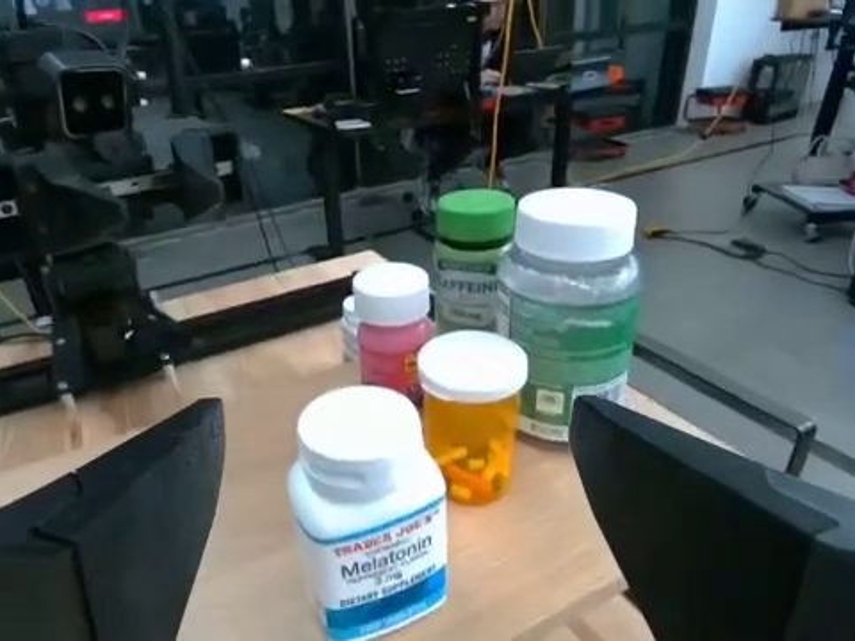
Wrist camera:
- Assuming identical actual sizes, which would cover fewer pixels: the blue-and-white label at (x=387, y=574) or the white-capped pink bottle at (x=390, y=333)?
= the white-capped pink bottle
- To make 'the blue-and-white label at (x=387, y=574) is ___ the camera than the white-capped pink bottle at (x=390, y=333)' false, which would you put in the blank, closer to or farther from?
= farther from
